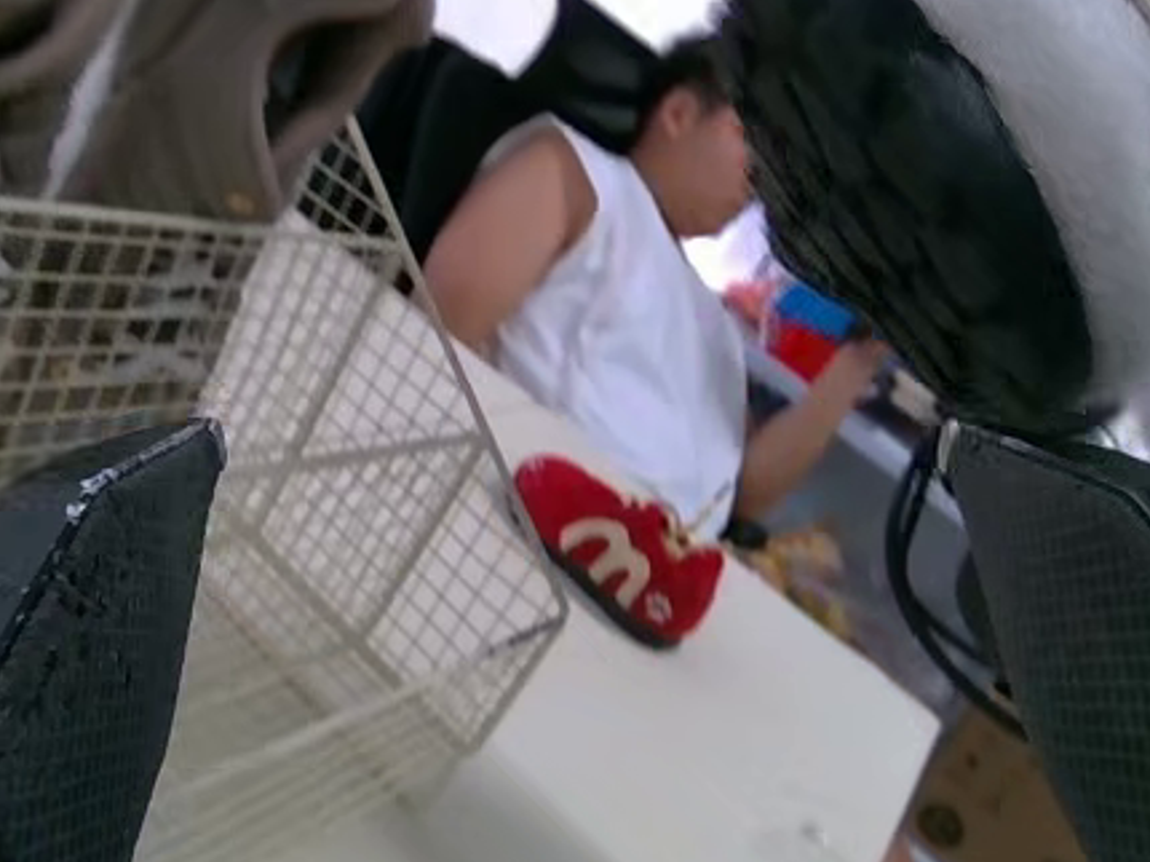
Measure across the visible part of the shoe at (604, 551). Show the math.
Physical span ≈ 6.6 cm
Edges: (578, 585), (644, 500)
Span in pixels = √((644 − 578)² + (585 − 500)²) = 108 px
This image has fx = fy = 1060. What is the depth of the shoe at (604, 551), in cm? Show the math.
Depth = focal length × physical span / span in pixels = 1060 × 6.6 / 108 = 64.8 cm
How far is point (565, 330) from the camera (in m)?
1.133
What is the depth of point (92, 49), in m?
0.257
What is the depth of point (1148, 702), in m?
0.072
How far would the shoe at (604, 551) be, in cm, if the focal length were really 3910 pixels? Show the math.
Depth = focal length × physical span / span in pixels = 3910 × 6.6 / 108 = 238.9 cm
